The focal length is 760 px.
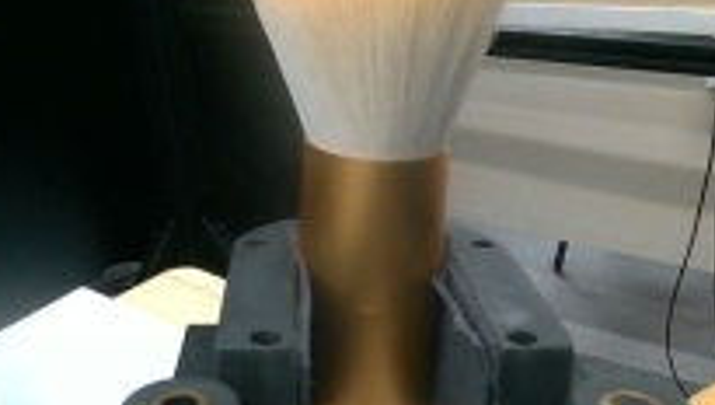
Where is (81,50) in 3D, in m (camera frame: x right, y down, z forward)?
(-0.543, -0.298, 1.467)

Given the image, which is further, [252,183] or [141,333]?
[252,183]

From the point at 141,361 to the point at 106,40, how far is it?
1.145 m

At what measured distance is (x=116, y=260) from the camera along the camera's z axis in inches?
64.89

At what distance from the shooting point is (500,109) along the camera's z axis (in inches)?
61.00

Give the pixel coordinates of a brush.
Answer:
[371, 172]

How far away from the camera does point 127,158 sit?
1.598m

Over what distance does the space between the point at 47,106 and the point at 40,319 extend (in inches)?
38.56

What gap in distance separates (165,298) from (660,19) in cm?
82.8

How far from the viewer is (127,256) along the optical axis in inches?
65.63

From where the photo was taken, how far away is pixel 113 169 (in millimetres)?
1578

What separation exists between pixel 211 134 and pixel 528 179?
65.2 cm

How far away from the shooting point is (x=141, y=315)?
1.847 feet

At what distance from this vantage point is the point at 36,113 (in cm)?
141.8

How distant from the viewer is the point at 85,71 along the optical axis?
1480mm

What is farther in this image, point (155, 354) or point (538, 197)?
point (538, 197)

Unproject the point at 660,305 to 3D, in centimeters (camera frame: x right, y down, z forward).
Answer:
(68.1, 23.5, 175.8)
